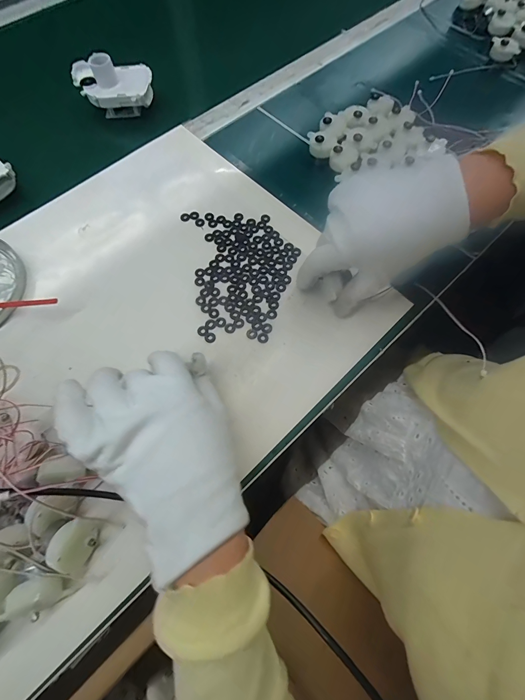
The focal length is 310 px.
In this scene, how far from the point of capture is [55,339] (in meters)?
0.30

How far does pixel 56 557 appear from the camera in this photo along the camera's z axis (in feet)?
0.70

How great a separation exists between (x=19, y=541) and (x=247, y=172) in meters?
0.42

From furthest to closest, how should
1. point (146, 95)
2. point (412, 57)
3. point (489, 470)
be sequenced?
point (412, 57) > point (146, 95) > point (489, 470)

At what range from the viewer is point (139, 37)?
679 millimetres

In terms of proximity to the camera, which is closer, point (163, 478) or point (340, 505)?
point (163, 478)

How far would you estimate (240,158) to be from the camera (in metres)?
0.39

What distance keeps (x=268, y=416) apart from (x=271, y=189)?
0.889ft

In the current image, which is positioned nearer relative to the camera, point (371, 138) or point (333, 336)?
point (333, 336)

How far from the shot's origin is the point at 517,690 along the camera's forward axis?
0.14 meters

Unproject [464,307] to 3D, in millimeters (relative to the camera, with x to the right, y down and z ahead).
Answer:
(682, -144, 1044)

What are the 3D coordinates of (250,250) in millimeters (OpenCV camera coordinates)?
(-13, -109, 340)

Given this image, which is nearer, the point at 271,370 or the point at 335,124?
the point at 271,370

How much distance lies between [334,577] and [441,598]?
0.24 meters

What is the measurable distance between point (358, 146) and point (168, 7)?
0.64 meters

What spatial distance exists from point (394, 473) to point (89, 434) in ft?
0.87

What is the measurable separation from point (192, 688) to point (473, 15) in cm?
84.5

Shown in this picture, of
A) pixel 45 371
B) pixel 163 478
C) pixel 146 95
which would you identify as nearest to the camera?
pixel 163 478

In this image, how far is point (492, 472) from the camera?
20.2 cm

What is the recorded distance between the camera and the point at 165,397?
8.10 inches

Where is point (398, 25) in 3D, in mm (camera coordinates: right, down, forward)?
(213, -510, 485)

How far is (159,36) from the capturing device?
0.68 m

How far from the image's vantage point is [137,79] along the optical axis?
395 mm
